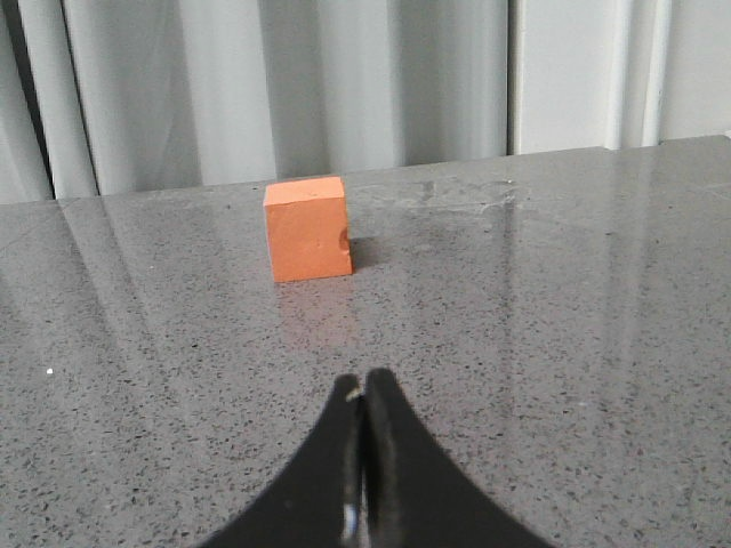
Where along the depth axis is the orange cube at pixel (306, 230), counting from the camera in cm? Number only. -> 39.5
Where along the depth axis is the point at (505, 305), counting from the camera in cm? Number only. -> 33.4
Where along the depth axis is the point at (588, 338), counting from the camera in cm? Number only. -> 29.0
